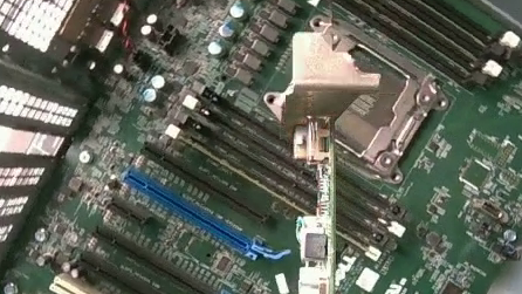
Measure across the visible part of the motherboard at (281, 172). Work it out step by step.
True span ≈ 28.4 cm
Endpoints: (104, 81), (491, 281)
Span in the image = sqrt((491 - 104)^2 + (281 - 81)^2) = 436 px
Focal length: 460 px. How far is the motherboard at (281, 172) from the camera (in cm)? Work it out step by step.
Distance from the camera = focal length * true span / span in the image = 460 * 28.4 / 436 = 30.0 cm
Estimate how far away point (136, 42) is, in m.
0.286
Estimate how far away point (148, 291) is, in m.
0.298
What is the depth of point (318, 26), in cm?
29.1
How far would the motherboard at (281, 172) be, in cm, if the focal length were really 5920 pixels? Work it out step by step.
Distance from the camera = focal length * true span / span in the image = 5920 * 28.4 / 436 = 385.6 cm
